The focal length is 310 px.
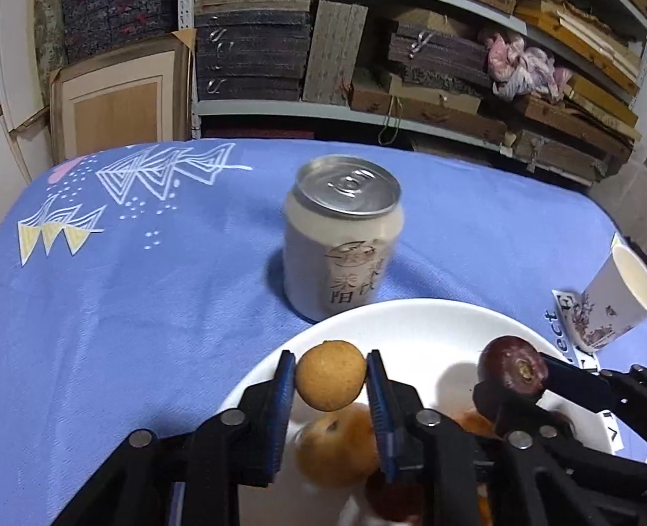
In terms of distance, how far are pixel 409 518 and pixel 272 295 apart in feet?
0.519

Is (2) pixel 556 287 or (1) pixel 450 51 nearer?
(2) pixel 556 287

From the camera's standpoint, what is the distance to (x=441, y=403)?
0.158m

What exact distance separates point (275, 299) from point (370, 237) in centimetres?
8.8

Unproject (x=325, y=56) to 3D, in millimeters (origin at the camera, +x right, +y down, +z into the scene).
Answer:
(2, -710, 884)

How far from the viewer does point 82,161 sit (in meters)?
0.295

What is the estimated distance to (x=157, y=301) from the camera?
0.192m

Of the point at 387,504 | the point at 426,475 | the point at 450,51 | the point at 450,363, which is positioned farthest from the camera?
the point at 450,51

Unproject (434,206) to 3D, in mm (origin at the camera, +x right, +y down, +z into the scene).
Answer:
(108, -56, 286)

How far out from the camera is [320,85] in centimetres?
96.5

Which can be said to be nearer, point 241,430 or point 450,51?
point 241,430

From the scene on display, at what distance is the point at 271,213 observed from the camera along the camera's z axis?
248mm

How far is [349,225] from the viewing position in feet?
0.466

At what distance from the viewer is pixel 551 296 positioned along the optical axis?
0.773ft

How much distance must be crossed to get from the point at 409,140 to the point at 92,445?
126.3cm

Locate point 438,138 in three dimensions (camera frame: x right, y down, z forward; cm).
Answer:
(45.6, -50.6, 110.3)

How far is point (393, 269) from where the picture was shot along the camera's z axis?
22.7cm

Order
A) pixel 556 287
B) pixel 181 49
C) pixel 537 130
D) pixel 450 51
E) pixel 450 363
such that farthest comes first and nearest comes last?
pixel 537 130 → pixel 450 51 → pixel 181 49 → pixel 556 287 → pixel 450 363

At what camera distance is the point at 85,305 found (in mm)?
179

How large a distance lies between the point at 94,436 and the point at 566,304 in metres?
0.397

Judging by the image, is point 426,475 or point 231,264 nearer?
point 426,475

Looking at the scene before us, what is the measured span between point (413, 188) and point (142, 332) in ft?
0.893

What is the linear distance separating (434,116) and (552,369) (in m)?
1.083
